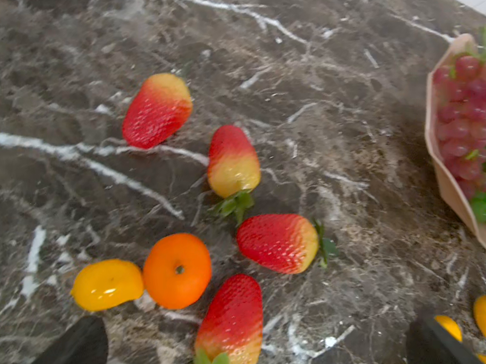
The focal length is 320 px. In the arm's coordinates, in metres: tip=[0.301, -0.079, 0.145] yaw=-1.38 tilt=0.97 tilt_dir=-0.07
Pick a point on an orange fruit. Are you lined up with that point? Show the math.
Orange fruit: pixel (178, 263)
Going straight down, the gripper lands at: (181, 330)
Gap right in the image ≈ -0.009 m
Gap up in the image ≈ 0.035 m
Image right, in the arm's axes = (cos(yaw), sin(yaw)) = (cos(-1.38), sin(-1.38)) = (0.190, -0.982)
Image up, in the arm's axes = (-sin(yaw), cos(yaw)) = (0.982, 0.190)
Move = gap right × image right + gap up × image up = -0.009 × (0.190, -0.982) + 0.035 × (0.982, 0.190) = (0.033, 0.015) m
Target = tip + move = (0.301, -0.079) + (0.033, 0.015) = (0.334, -0.064) m
Length of the move = √(0.033² + 0.015²) = 0.036 m
Lined up (within 0.02 m)? 0.036 ≥ 0.02, so no
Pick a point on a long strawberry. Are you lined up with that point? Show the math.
Long strawberry: pixel (228, 337)
Going straight down, the gripper lands at: (181, 330)
Gap right in the image ≈ 0.024 m
Gap up in the image ≈ -0.004 m
Image right, in the arm's axes = (cos(yaw), sin(yaw)) = (cos(-1.38), sin(-1.38)) = (0.190, -0.982)
Image up, in the arm's axes = (-sin(yaw), cos(yaw)) = (0.982, 0.190)
Move = gap right × image right + gap up × image up = 0.024 × (0.190, -0.982) + (-0.004) × (0.982, 0.190) = (0.001, -0.024) m
Target = tip + move = (0.301, -0.079) + (0.001, -0.024) = (0.302, -0.103) m
Length of the move = √(0.001² + (-0.024)²) = 0.024 m
Lined up (within 0.02 m)? 0.024 ≥ 0.02, so no
